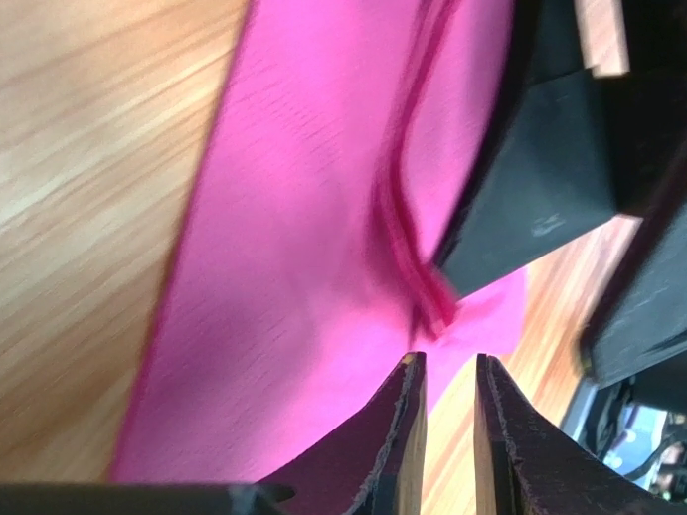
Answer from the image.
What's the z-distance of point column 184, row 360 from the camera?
I'd estimate 12.7cm.

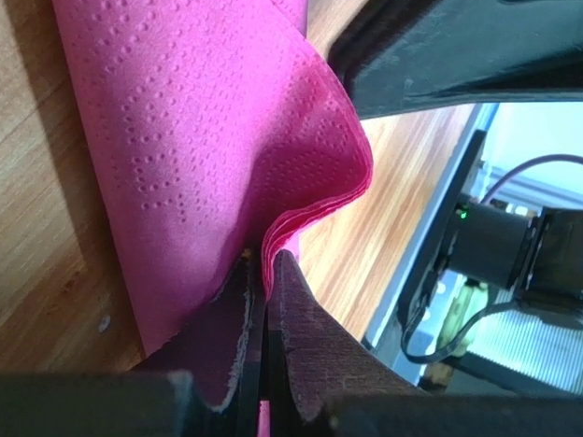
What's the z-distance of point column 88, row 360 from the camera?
I'd estimate 11.0cm.

